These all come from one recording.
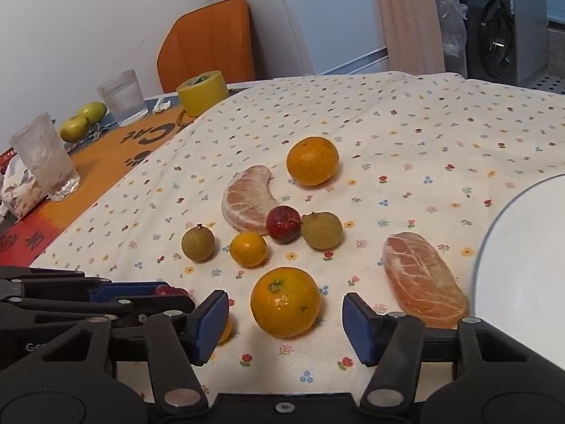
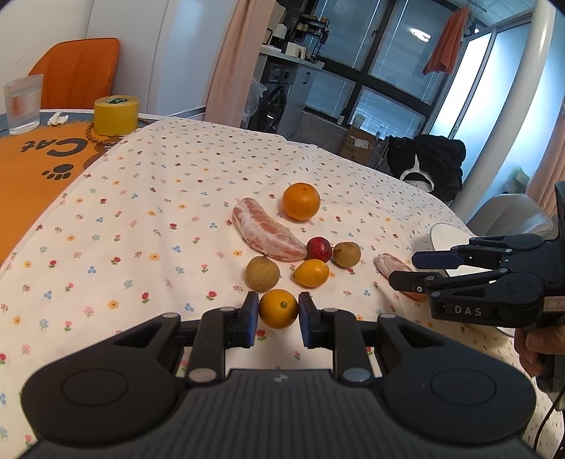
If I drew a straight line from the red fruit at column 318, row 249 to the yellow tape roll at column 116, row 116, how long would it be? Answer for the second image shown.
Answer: It's about 0.356 metres.
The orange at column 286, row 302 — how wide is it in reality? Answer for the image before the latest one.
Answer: The orange at column 286, row 302: about 0.039 metres.
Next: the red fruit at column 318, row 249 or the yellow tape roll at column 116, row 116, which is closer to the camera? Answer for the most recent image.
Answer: Should be the red fruit.
